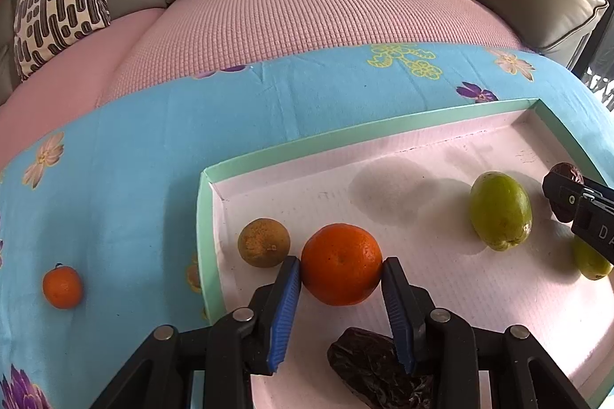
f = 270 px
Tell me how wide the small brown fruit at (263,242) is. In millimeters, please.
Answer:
26
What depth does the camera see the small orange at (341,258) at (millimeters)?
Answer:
109
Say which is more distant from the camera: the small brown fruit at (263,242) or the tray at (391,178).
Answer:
tray
